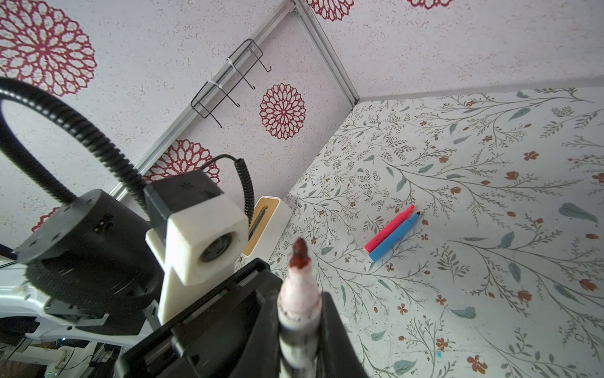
How much left-right adjustment before the fingers are lined up with the blue pen at <393, 238>? Tell me briefly. 173 mm right, approximately.
What left/right and up/down correction puts the white-and-red pen at <298, 294> dead ahead of the jaws? Tell me briefly. Correction is 0 mm right and 30 mm up.
From the tips of the fingers, how far forward along the approach axis is the blue pen at <393, 238>? Tell me briefly. That'd be 236 mm.
